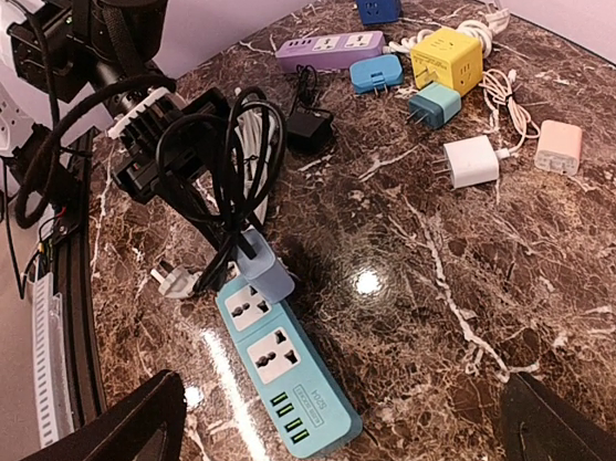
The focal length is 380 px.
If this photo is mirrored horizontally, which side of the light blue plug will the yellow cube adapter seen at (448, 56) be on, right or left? left
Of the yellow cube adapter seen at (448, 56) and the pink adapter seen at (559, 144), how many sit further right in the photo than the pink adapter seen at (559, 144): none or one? none
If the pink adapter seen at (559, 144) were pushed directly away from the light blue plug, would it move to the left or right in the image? right
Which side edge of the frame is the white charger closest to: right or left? right
